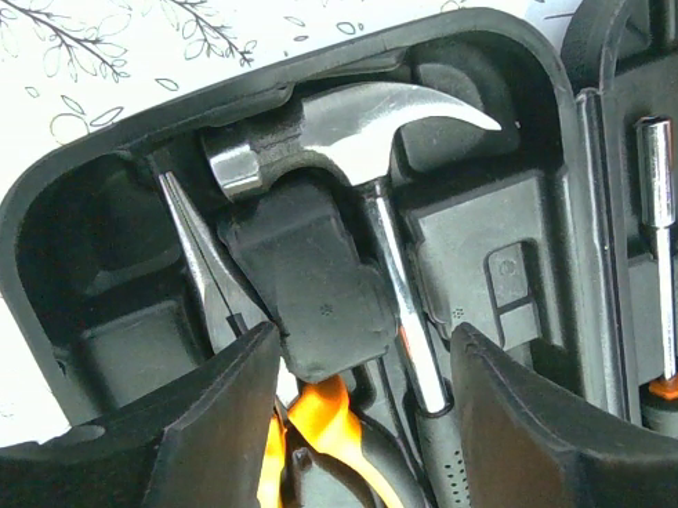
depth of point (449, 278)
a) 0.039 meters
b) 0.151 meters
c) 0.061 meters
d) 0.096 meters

b)

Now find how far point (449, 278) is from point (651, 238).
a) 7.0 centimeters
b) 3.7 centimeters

a)

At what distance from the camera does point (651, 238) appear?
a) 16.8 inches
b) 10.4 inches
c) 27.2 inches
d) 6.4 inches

d)

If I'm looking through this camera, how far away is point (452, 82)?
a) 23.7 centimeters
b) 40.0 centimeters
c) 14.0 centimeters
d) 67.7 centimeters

c)

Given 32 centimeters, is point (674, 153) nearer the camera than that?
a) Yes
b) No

a)

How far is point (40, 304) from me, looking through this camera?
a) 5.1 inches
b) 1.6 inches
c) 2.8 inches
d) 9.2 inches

a)

